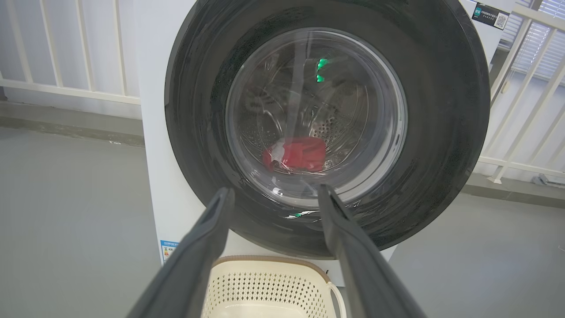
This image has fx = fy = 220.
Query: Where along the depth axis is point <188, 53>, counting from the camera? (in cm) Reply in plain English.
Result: Seen from the camera, point <188, 53> lies at a depth of 29.8 centimetres.
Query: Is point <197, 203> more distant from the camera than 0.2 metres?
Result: Yes
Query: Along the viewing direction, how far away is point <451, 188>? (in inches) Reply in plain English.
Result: Point <451, 188> sits 12.0 inches from the camera.
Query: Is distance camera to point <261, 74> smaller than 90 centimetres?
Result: Yes
